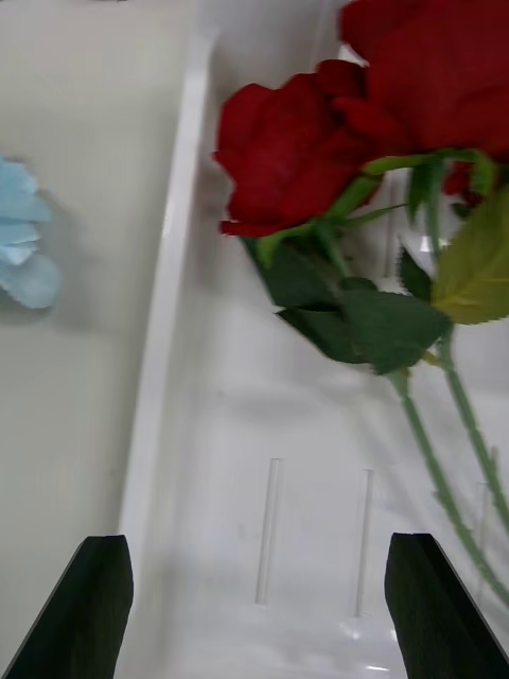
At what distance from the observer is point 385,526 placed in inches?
8.42

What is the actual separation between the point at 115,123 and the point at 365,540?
0.281m

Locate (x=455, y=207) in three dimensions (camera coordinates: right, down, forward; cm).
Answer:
(11.3, -7.3, 22.7)

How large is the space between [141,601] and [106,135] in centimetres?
26.1

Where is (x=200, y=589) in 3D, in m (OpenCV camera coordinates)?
(-0.025, 0.129, 0.214)

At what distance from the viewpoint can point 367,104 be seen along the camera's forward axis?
15.2 cm

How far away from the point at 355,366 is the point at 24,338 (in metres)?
0.190

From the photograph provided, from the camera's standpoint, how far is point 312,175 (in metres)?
0.168

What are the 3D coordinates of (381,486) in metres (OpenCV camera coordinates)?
(0.069, 0.076, 0.217)

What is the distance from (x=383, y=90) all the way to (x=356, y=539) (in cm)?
20.2

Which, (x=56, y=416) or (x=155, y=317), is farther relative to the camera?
(x=56, y=416)

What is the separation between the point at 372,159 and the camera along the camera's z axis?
16.8 cm

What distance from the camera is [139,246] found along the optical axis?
0.247 m

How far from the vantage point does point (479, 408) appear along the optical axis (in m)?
0.219

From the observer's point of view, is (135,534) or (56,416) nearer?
(135,534)

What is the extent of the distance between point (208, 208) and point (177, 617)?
0.219 m

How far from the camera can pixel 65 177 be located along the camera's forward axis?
0.254 meters

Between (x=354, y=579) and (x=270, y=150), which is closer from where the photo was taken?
(x=270, y=150)

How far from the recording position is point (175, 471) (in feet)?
0.722

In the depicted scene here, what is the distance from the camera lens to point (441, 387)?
8.72 inches

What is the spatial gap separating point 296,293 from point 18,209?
0.495 feet
